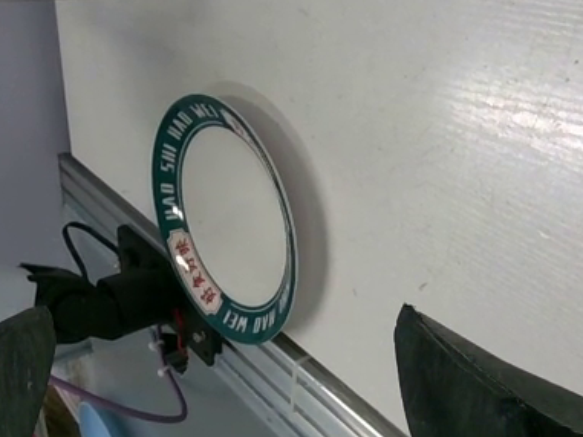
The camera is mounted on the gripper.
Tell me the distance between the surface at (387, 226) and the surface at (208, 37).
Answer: 209 mm
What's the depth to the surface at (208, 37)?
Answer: 455 mm
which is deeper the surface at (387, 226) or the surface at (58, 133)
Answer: The surface at (58, 133)
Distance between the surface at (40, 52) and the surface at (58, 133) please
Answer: 106 mm
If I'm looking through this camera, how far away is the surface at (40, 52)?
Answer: 723 mm
